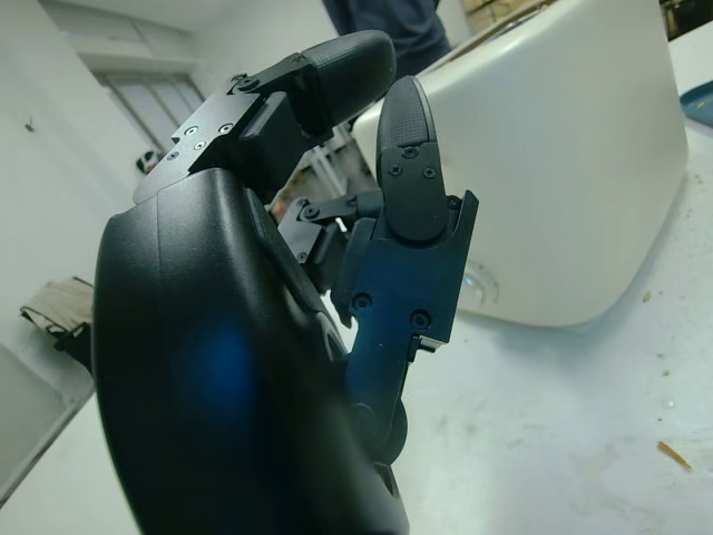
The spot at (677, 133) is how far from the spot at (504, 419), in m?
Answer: 0.290 m
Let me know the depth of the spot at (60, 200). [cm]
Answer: 169.6 cm
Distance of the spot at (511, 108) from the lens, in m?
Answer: 0.170 m
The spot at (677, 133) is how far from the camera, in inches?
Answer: 11.0 in
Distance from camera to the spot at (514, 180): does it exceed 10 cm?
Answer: yes
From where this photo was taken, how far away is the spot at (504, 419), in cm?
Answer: 21.6 cm
